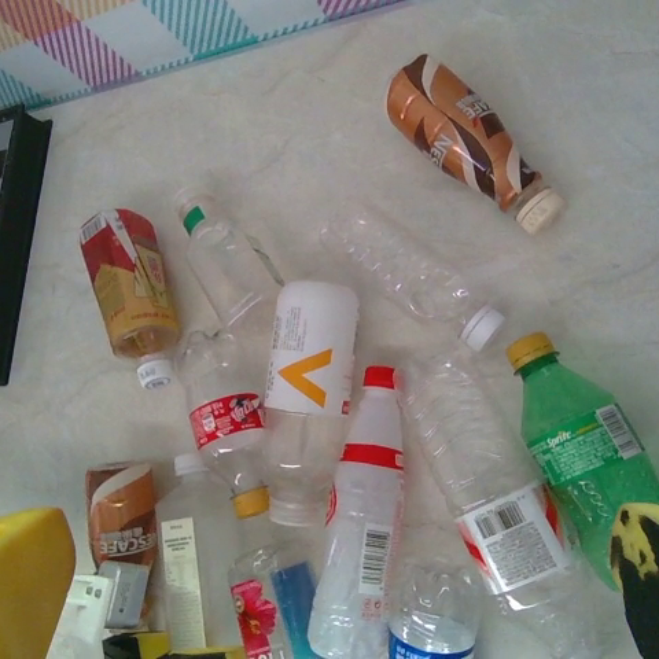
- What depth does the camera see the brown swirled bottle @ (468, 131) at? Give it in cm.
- Estimated at 39.2 cm.
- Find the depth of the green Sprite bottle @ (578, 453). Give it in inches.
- Its depth is about 12.4 in.
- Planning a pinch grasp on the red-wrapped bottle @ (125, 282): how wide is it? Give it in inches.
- I'd estimate 2.5 in.
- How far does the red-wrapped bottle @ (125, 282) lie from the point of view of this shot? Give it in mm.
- Roughly 507 mm.
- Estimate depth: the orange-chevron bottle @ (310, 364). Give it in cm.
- I'd say 40.0 cm.
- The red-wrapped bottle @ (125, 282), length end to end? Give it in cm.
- That's around 18.0 cm.
